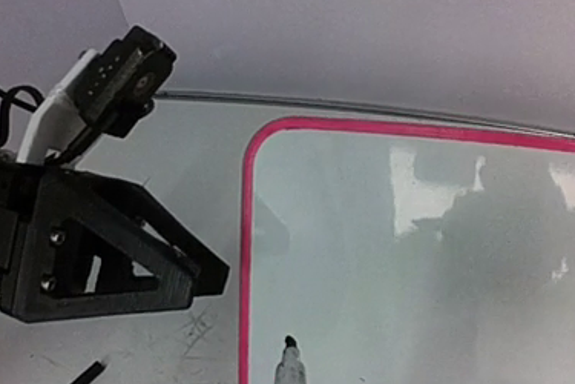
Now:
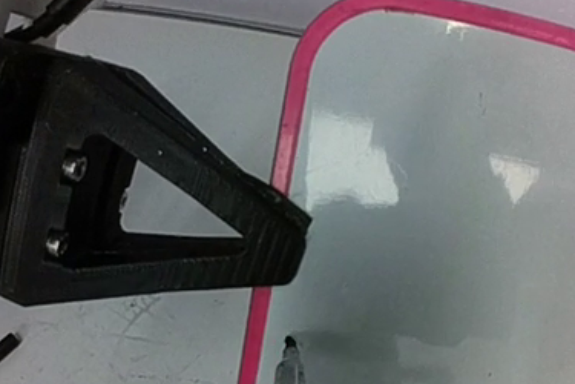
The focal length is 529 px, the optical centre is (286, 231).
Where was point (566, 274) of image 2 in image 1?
[411, 264]
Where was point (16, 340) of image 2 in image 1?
[101, 366]
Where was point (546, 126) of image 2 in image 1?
[383, 180]
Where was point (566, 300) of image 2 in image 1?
[415, 280]
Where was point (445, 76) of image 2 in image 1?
[324, 160]
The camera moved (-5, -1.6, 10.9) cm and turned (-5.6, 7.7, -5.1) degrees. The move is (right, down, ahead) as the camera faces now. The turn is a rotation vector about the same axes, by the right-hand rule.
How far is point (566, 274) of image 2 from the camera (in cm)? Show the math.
Match in image 1: (411, 264)
Lens distortion: too large to triangulate
Depth ≈ 12.6 cm
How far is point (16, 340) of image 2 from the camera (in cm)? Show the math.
Match in image 1: (101, 366)
Lens distortion: too large to triangulate
Depth ≈ 35.6 cm
